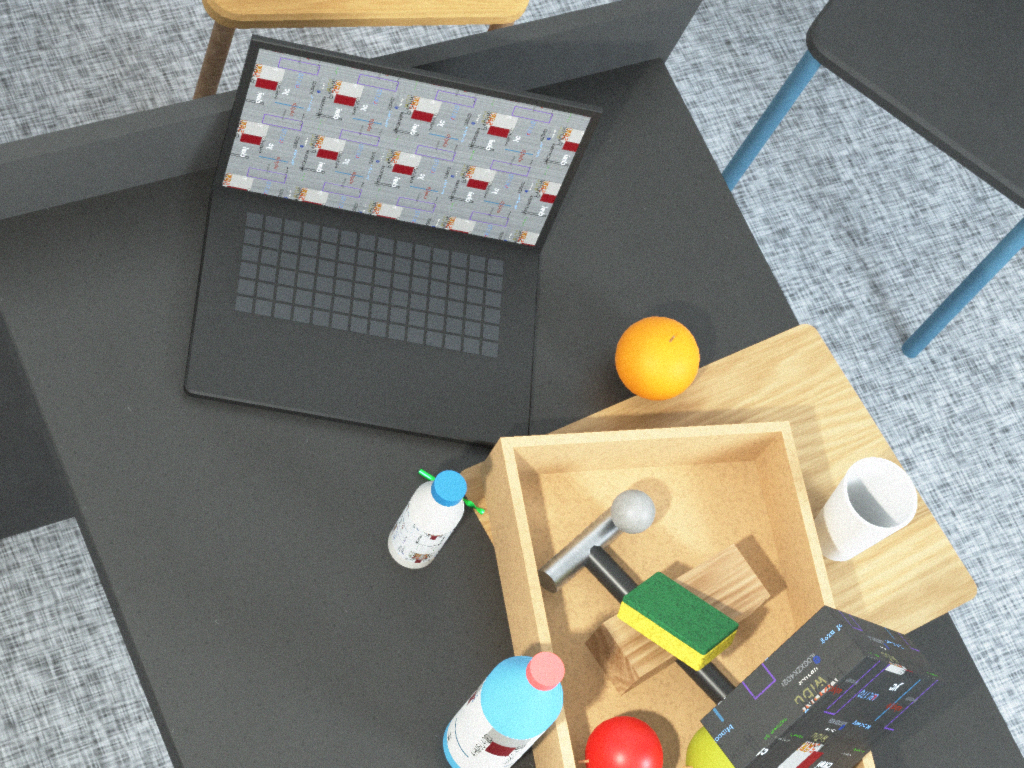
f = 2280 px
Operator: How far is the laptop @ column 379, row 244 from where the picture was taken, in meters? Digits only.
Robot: 2.3
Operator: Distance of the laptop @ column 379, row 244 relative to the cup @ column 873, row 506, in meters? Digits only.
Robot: 0.6
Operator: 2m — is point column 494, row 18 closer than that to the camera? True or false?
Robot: false
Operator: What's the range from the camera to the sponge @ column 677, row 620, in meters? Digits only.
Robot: 2.1
